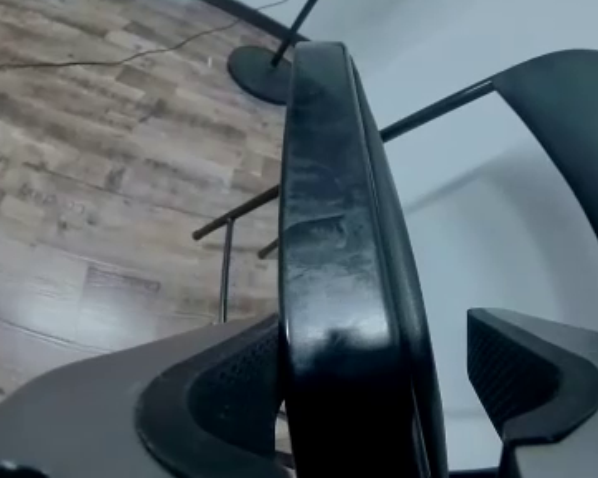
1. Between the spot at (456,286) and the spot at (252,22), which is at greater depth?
The spot at (252,22).
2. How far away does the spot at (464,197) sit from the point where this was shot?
44.5 centimeters.
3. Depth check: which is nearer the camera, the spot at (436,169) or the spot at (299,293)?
The spot at (299,293).
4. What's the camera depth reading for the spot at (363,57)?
97.9 centimeters.
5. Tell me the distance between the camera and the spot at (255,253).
81.0 centimeters.
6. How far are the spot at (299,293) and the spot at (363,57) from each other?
128.0 centimeters.
